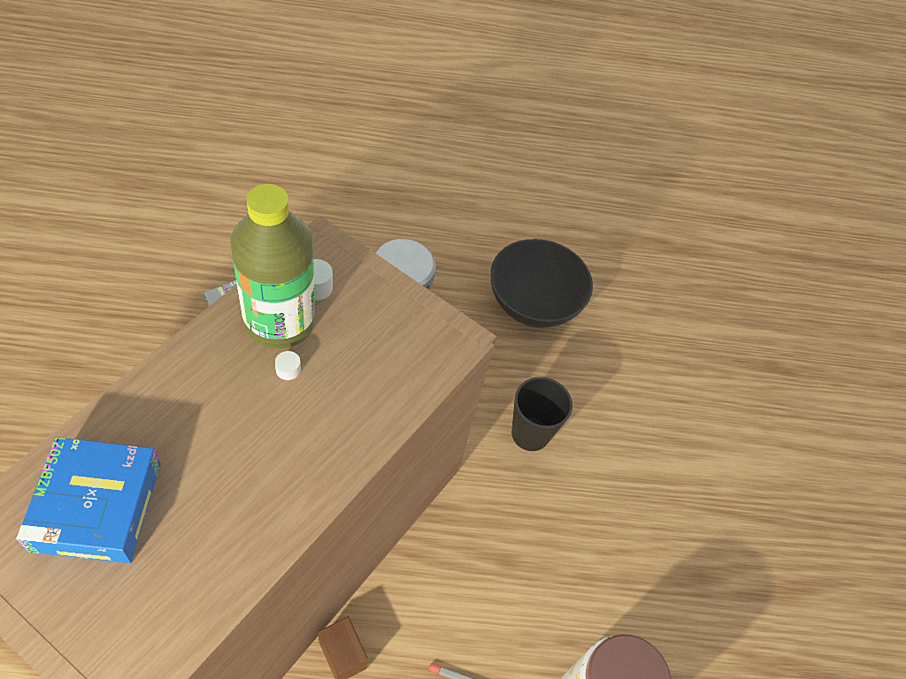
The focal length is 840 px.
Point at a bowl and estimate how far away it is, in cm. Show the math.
Pixel: (541, 282)
Edge pixels: (491, 283), (592, 283)
Span in pixels = 592 − 491 = 101 px
Actual span ≈ 13.3 cm
Distance = focal length × actual span / span in pixels = 840 × 13.3 / 101 = 110.6 cm
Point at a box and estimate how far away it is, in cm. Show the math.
Pixel: (90, 500)
Edge pixels: (72, 556), (105, 443)
Span in pixels = √((105 − 72)² + (556 − 443)²) = 118 px
Actual span ≈ 8.4 cm
Distance = focal length × actual span / span in pixels = 840 × 8.4 / 118 = 59.8 cm
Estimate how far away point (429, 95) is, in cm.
133.5
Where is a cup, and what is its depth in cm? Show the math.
Pixel: (541, 410)
Edge pixels: (538, 449), (545, 377)
Span in pixels = √((545 − 538)² + (449 − 377)²) = 72 px
Actual span ≈ 8.6 cm
Distance = focal length × actual span / span in pixels = 840 × 8.6 / 72 = 100.3 cm
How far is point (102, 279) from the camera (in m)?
1.069
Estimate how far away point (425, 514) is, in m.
0.944
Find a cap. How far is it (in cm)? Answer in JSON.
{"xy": [287, 365], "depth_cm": 70.4}
